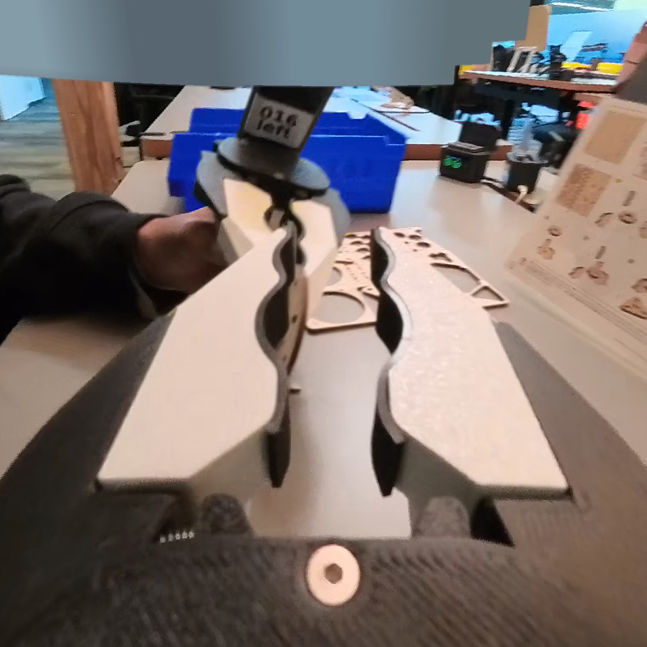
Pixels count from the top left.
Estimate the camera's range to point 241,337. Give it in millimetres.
90 millimetres

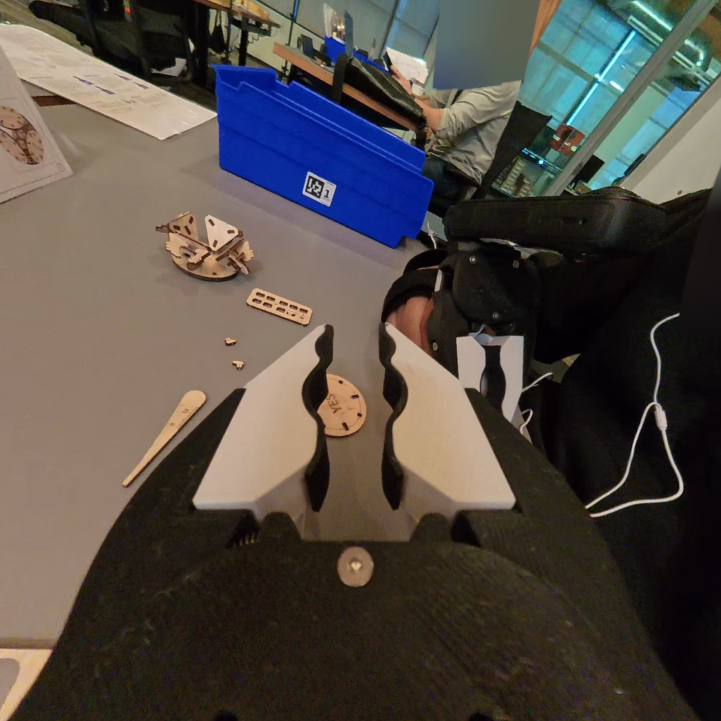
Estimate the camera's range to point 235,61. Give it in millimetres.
3812 millimetres

